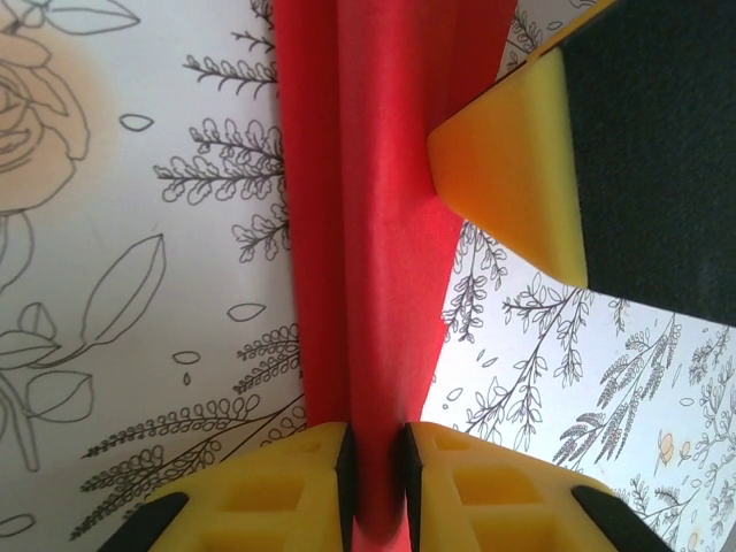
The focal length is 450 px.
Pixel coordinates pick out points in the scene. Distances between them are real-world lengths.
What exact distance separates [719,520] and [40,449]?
0.976ft

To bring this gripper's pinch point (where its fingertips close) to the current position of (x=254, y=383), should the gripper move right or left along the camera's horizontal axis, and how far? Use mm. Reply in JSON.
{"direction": "left", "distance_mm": 25}

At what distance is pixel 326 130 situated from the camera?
0.085 m

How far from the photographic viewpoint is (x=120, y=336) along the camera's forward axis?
2.91 inches

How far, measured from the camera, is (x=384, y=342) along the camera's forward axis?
0.294 feet

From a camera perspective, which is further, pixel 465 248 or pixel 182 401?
pixel 465 248

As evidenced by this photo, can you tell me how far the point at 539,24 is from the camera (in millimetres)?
119

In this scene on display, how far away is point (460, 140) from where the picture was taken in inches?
3.17

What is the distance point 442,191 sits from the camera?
0.311 ft

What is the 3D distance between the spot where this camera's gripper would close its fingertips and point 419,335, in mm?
24

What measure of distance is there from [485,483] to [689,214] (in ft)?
0.159

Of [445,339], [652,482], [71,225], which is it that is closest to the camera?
[71,225]

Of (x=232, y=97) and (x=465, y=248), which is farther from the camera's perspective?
(x=465, y=248)

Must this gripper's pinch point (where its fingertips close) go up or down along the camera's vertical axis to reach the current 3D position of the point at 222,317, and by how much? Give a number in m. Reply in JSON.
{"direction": "up", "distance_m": 0.027}

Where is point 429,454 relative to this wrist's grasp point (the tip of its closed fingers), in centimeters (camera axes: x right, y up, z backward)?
(0.8, 0.5, 2.0)

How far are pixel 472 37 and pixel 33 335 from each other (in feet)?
0.347

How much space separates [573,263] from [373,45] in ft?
0.168

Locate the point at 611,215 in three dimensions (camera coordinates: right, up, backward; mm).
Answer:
(34, 9, -63)

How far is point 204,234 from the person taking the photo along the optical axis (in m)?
0.079

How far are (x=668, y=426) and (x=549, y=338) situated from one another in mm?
98

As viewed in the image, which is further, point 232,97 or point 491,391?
point 491,391

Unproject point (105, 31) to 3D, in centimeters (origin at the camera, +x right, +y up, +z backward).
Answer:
(-4.1, 3.8, -6.8)

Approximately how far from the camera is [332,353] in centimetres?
9.2

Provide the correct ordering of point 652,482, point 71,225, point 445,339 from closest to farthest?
point 71,225 → point 445,339 → point 652,482

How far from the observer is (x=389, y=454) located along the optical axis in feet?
0.303

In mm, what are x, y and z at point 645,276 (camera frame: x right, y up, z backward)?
(40, 0, -65)
